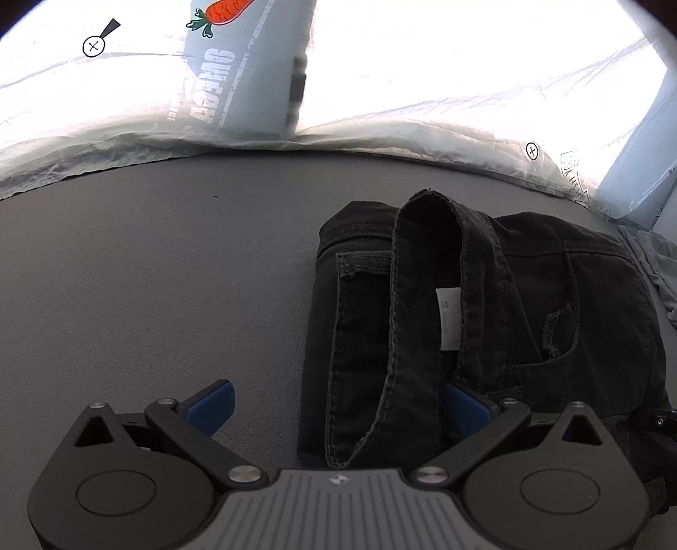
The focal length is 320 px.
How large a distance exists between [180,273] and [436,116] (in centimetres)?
33.4

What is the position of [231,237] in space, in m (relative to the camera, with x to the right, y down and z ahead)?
(-0.082, -0.054, 0.228)

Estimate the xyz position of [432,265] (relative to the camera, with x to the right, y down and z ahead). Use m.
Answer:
(0.049, -0.022, 0.156)

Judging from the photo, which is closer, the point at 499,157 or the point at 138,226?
the point at 138,226

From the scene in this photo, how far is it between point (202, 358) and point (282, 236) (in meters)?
0.114

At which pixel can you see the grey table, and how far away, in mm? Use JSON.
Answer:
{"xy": [149, 275], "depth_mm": 194}

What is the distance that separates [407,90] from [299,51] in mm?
128

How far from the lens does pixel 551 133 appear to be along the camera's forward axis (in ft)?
1.141

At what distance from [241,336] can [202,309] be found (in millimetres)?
33

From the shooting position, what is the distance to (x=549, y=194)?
1.376ft

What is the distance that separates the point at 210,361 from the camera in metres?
0.169

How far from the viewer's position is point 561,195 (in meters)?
0.428

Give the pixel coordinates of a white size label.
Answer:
(448, 320)

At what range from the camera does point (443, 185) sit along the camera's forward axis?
0.334 metres

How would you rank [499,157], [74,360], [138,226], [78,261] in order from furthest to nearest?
[499,157] → [138,226] → [78,261] → [74,360]

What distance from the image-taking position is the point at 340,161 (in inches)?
12.68

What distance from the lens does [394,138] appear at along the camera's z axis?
33.5 cm

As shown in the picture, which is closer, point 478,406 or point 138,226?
point 478,406

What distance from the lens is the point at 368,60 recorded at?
25.2 cm
